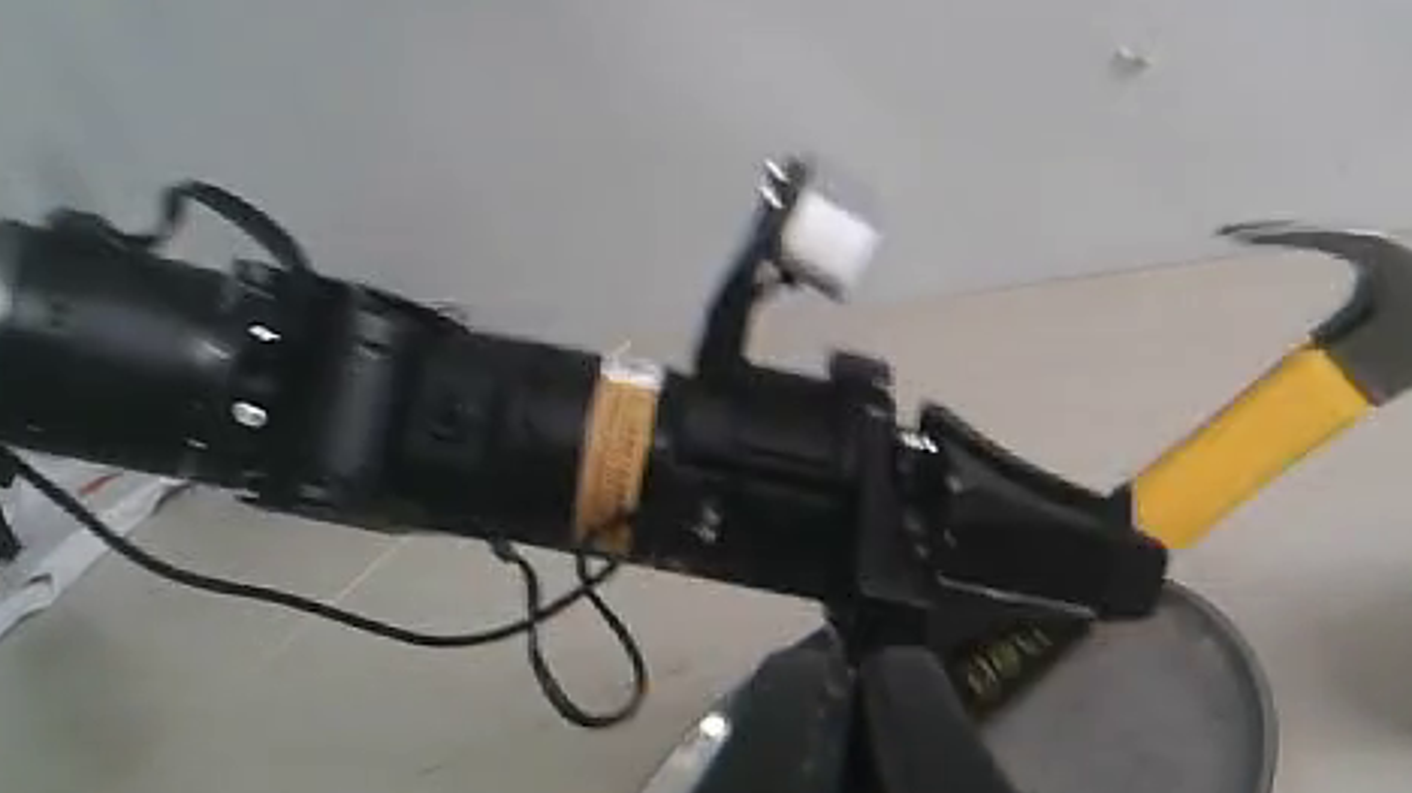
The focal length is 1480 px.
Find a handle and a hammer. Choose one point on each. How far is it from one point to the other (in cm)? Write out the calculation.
Handle: pixel (1307, 402), depth: about 43.2 cm
Hammer: pixel (1407, 330), depth: about 42.0 cm
Gap in the image plane: about 3.2 cm
Depth gap = 43.2 - 42.0 = 1.2 cm
Total distance = sqrt(gap in the image plane^2 + depth gap^2) = sqrt(3.2^2 + 1.2^2) = 3.4 cm
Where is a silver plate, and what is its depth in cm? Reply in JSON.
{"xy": [1138, 749], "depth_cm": 51.8}
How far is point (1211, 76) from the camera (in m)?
0.789
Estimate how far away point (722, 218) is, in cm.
105.8
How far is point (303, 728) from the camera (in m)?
0.855
